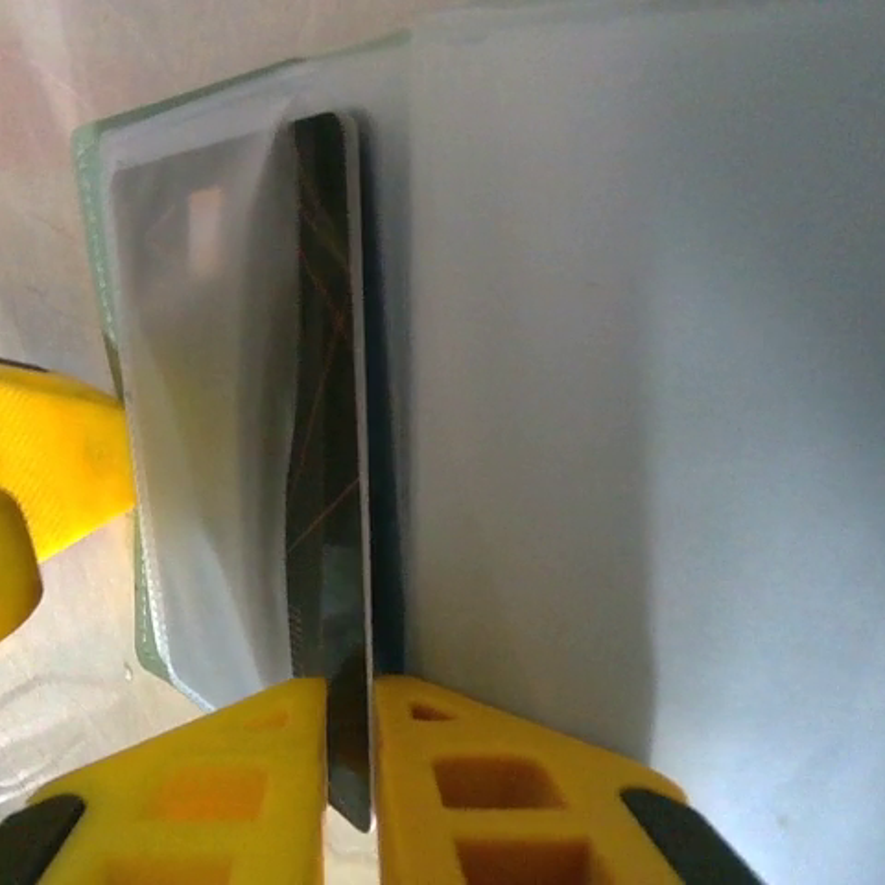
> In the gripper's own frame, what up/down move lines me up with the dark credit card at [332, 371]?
Up 4.4 centimetres.
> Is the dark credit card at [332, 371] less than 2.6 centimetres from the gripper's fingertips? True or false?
False.
